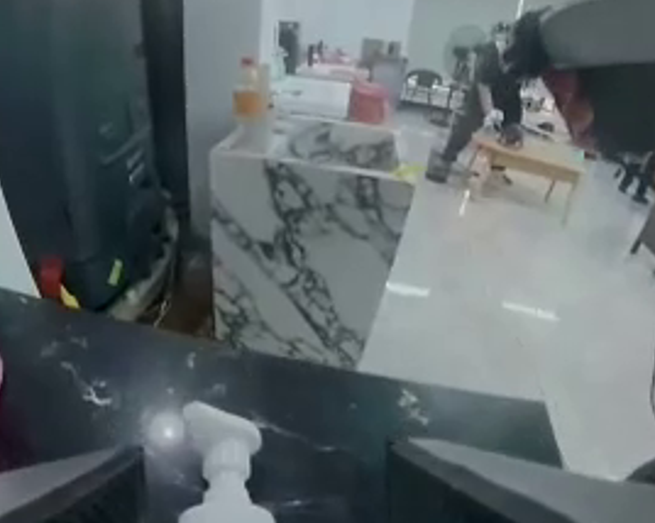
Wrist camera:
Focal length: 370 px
Input: Is the spot at pixel (492, 257) more in the foreground than the spot at pixel (213, 182)? Answer yes or no.
Output: no
Input: Is it the case that the spot at pixel (514, 382) lies farther from the camera than the spot at pixel (223, 218)? Answer yes or no.
Output: yes
Input: Give a pixel on the black counter, and its distance along the optical axis in cm.
Output: (98, 362), 23.2cm
